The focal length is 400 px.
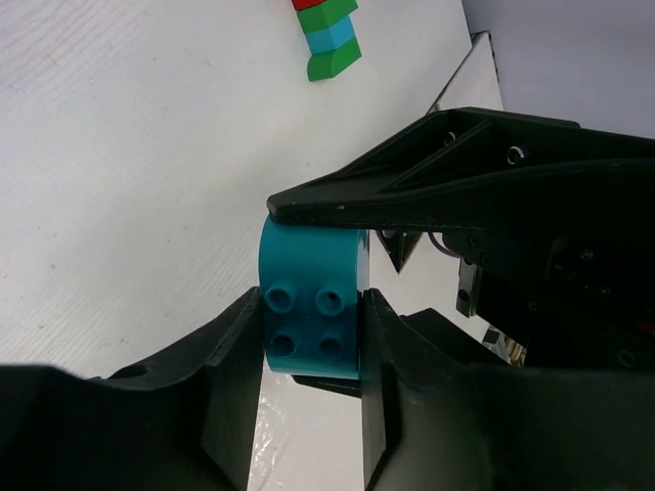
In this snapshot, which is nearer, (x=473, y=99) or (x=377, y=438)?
(x=377, y=438)

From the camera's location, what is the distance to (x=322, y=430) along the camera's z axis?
0.48m

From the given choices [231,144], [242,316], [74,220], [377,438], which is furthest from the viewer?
[231,144]

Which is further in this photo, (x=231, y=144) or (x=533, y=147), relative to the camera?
(x=231, y=144)

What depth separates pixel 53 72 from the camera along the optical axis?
0.23 meters

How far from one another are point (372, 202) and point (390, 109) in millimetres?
398

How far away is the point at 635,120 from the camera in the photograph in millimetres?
607

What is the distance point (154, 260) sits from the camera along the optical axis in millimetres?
299

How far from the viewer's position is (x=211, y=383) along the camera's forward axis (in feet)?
0.25

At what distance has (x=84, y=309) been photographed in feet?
0.88

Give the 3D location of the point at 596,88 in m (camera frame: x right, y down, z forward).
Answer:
(0.415, -0.249, 0.601)

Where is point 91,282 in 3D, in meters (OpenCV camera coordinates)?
(-0.158, 0.021, 0.270)

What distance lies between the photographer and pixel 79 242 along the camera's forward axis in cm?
26.0

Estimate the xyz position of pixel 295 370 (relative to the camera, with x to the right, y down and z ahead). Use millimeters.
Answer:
(-10, 41, 137)

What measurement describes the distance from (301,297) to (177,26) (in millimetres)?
254

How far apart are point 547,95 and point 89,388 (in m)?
0.78

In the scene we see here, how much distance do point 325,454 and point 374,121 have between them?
41.0 centimetres

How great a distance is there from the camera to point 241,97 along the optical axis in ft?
1.08

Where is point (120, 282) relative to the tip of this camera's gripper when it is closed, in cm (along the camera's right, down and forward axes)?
(-13.9, 0.5, 13.4)

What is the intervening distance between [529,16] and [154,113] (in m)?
0.56

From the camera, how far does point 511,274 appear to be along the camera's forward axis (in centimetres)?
14.9

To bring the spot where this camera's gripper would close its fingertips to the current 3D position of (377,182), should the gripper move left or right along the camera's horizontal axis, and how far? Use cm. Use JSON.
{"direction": "right", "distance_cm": 2.3}

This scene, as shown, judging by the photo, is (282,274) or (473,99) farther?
(473,99)

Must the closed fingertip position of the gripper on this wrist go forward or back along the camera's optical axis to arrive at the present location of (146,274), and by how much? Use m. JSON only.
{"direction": "forward", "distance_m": 0.147}

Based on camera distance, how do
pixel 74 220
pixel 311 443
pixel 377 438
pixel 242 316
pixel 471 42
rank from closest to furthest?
pixel 377 438 → pixel 242 316 → pixel 74 220 → pixel 311 443 → pixel 471 42

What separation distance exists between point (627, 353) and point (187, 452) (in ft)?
0.41

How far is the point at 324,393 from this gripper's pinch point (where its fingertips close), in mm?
360
